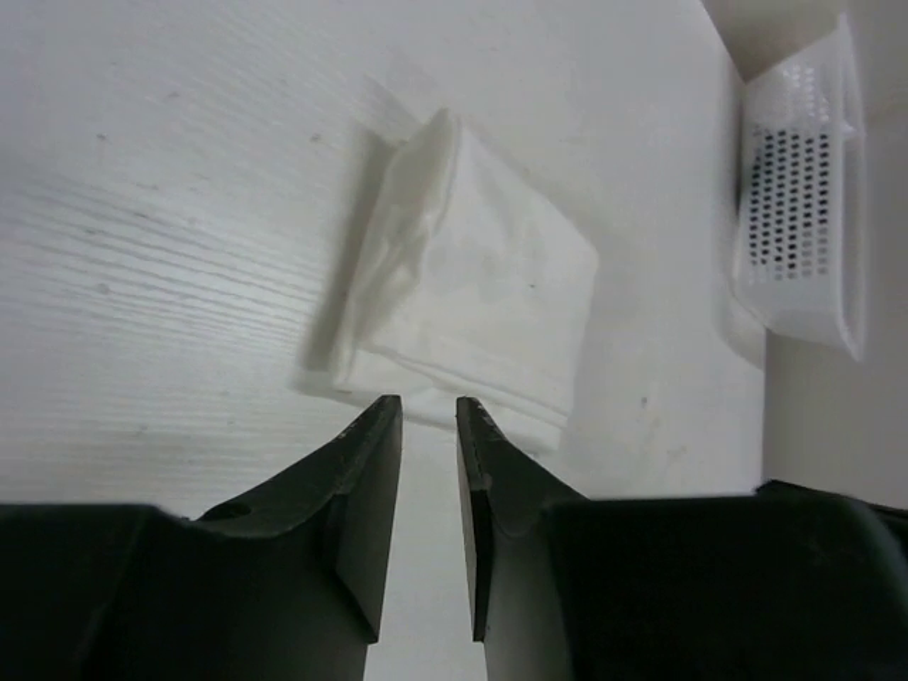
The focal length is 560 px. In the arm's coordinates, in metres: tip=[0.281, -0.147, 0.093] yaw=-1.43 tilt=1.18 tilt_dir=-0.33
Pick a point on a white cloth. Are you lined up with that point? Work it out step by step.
White cloth: pixel (471, 287)
Spot straight below the gripper: (267, 405)
Offset right in the image ≈ 0.084 m
Offset up in the image ≈ 0.052 m
Image right, in the arm's axes = (cos(yaw), sin(yaw)) = (cos(-1.43), sin(-1.43)) = (0.140, -0.990)
Image up, in the arm's axes = (-sin(yaw), cos(yaw)) = (0.990, 0.140)
Move = offset right · image right + offset up · image up = 0.084 · (0.140, -0.990) + 0.052 · (0.990, 0.140) = (0.063, -0.076) m
Goal = tip + move = (0.281, -0.147) + (0.063, -0.076) = (0.344, -0.223) m
Length of the move = √(0.063² + (-0.076)²) = 0.099 m
Lined up (within 0.02 m)? 0.099 ≥ 0.02, so no
